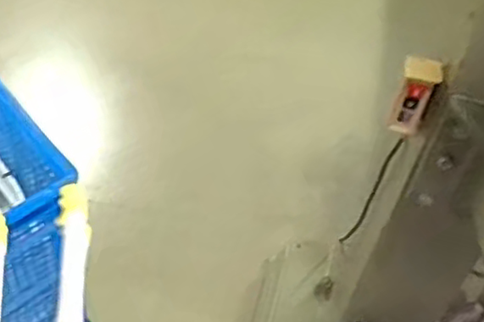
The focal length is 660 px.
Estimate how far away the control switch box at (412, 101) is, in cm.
96.3
